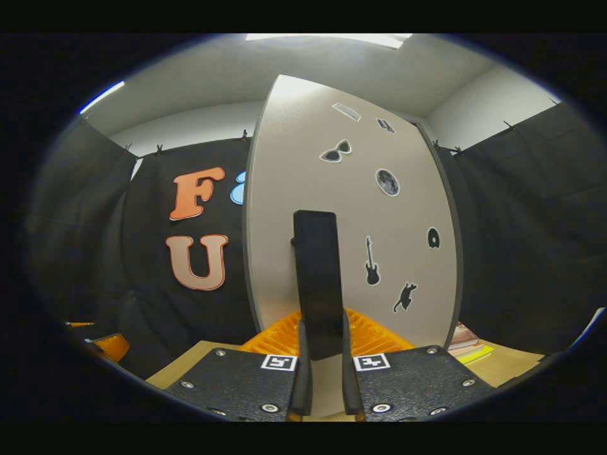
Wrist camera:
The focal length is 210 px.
<question>Is the door at pixel (355, 209) farther from the camera than point (261, 189), or is it the other way around?</question>
<answer>The door at pixel (355, 209)</answer>
<question>From the camera, how far is point (221, 282)?</question>
<answer>809 millimeters</answer>
<question>Where along the depth axis is point (401, 114), counting from the camera?</question>
<answer>2275 millimeters</answer>
<question>Measure the straight-line distance from the door at pixel (355, 209) to point (221, 282).</question>
<answer>794 millimeters</answer>
<question>Tell me how far it is between point (401, 114) and point (266, 134).</question>
<answer>3114 millimeters</answer>
<question>Which of the two, point (267, 136) or point (425, 123), is further from the camera?</question>
<answer>Point (425, 123)</answer>
<question>Checking: how far is point (261, 189) from point (192, 323)?</question>
<answer>935 millimeters</answer>
